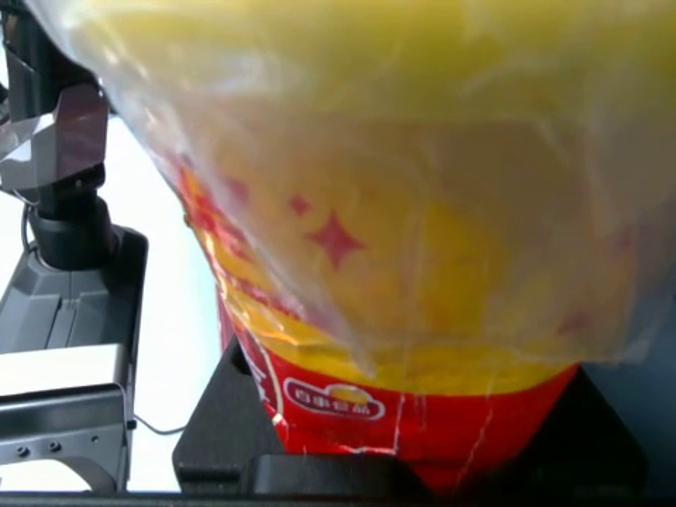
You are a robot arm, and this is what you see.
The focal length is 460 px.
**nearer the camera? pixel column 62, row 285 or pixel column 107, row 399**
pixel column 107, row 399

**nearer the camera? pixel column 31, row 211 or pixel column 661, row 452**
pixel column 661, row 452

**Okay, how far behind pixel column 89, row 458 does pixel column 47, row 248 sit?**
~104 millimeters

**Estimate depth: pixel column 64, row 378.**
~444 millimeters

**distance pixel column 661, row 452 and pixel column 89, row 458**
~442 millimeters

**Any idea how far pixel column 31, row 211 is from pixel column 62, row 285?**
~88 millimeters

